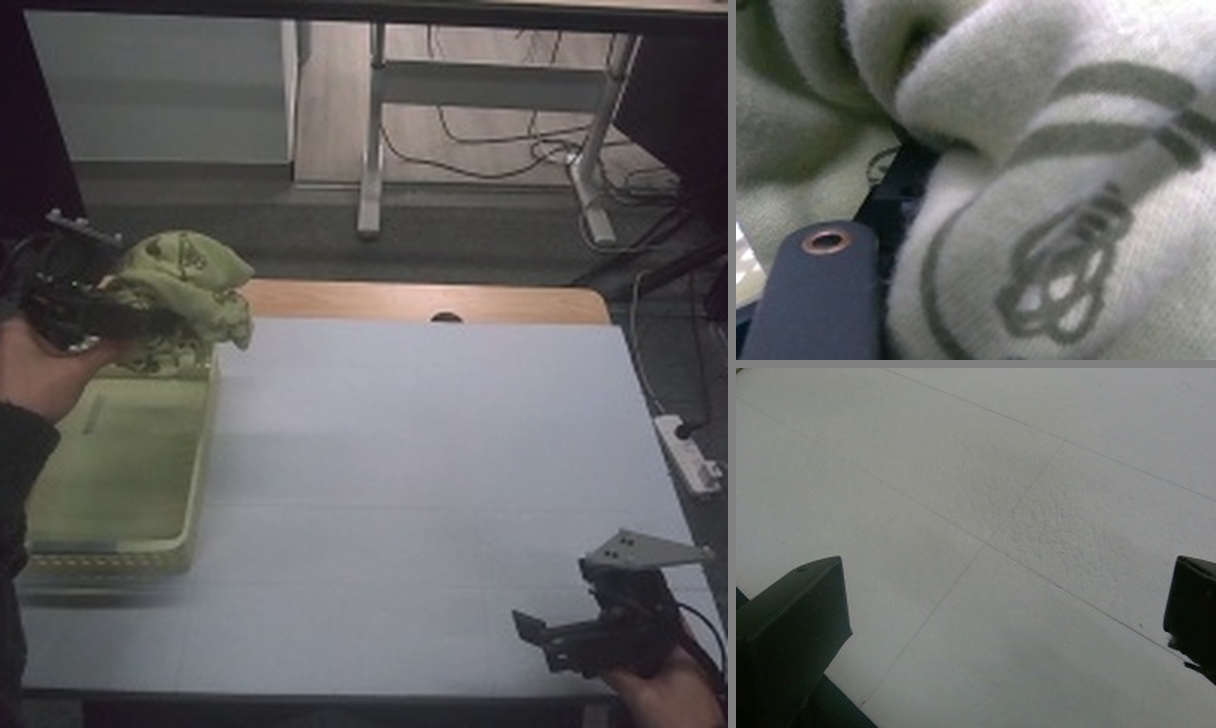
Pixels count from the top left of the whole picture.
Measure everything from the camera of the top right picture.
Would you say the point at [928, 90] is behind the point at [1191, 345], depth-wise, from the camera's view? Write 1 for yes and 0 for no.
1
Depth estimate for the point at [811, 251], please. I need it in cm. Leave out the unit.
8.5
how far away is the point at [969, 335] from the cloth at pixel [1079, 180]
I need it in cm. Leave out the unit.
2.5
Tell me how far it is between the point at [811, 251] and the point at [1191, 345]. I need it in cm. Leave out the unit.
5.5
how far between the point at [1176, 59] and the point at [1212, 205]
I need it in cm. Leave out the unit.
1.9
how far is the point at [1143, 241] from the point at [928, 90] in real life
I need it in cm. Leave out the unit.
3.9
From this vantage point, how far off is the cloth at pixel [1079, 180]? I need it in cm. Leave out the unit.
6.9
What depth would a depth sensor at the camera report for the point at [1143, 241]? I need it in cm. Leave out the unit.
6.8
